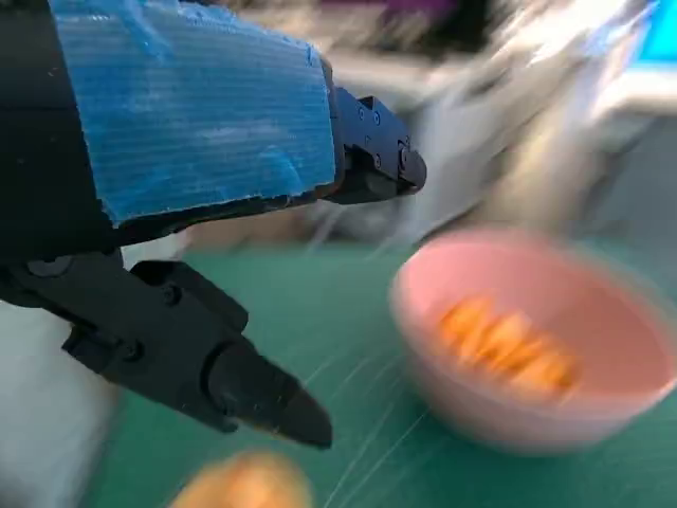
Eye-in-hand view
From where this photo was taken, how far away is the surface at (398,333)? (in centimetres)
41.3 centimetres from the camera.
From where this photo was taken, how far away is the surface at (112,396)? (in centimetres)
32.8 centimetres from the camera.
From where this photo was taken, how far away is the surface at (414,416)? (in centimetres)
33.0 centimetres from the camera.
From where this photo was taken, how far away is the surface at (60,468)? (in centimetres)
27.5 centimetres from the camera.
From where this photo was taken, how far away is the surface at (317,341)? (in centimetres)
39.7 centimetres from the camera.
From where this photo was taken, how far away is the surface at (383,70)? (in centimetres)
122.5 centimetres from the camera.
